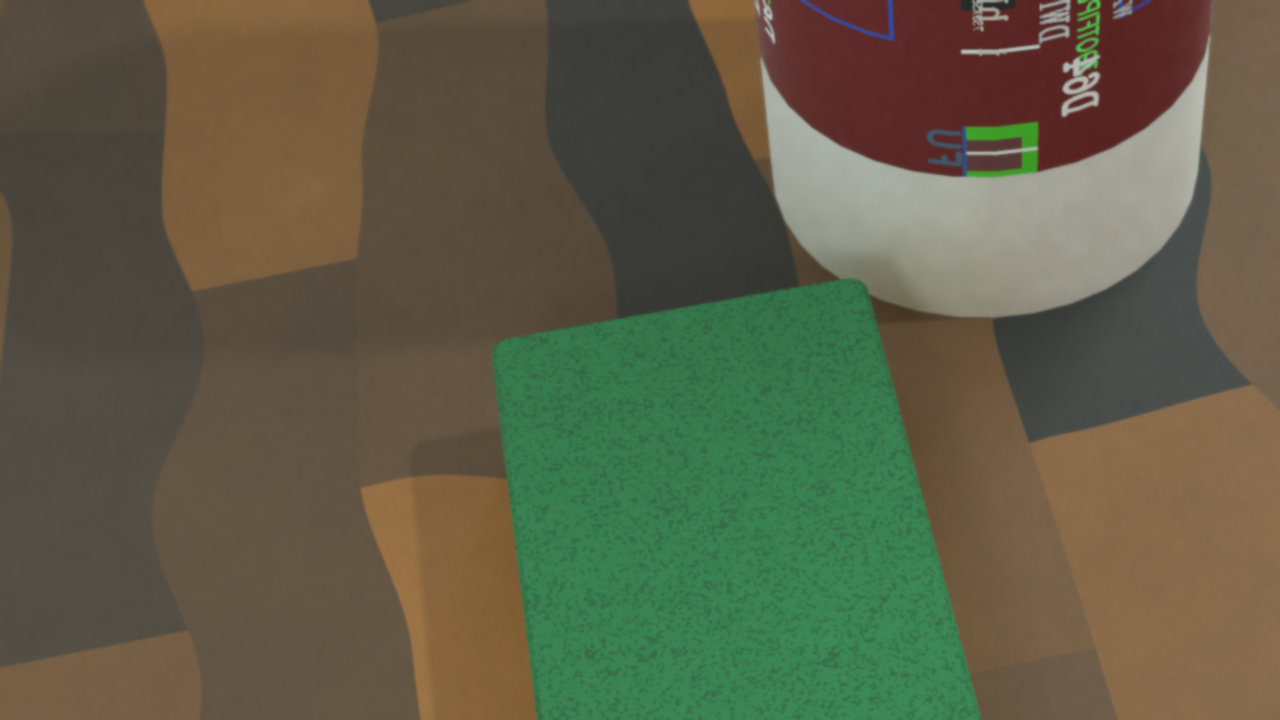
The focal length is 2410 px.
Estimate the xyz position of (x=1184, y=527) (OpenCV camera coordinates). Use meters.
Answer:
(0.099, 0.031, 0.440)

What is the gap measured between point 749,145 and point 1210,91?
9.8cm

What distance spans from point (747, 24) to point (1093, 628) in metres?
0.174

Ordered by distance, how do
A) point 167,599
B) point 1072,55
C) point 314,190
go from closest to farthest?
point 1072,55, point 167,599, point 314,190

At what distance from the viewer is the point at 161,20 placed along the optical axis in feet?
1.844

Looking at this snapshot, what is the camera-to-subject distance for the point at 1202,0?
44.3 cm

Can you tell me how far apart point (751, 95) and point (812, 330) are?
0.323 ft

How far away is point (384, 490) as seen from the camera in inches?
18.36

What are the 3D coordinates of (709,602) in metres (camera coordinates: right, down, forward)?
(0.012, 0.041, 0.405)

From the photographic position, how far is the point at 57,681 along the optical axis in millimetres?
446

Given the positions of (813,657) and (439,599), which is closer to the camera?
(813,657)

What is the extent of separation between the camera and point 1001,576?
43.8 centimetres

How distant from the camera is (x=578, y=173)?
515 mm

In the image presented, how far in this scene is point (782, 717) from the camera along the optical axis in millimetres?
389

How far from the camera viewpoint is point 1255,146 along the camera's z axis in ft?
1.633

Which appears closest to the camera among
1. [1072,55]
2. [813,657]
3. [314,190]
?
[813,657]

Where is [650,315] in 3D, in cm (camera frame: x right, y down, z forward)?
(0.2, -0.8, 44.7)

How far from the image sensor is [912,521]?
0.411 m

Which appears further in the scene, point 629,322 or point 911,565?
point 629,322

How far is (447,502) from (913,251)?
10.2 centimetres

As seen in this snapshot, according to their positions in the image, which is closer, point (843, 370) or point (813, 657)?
point (813, 657)

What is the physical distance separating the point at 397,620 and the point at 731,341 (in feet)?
0.264

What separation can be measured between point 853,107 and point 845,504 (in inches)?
3.05
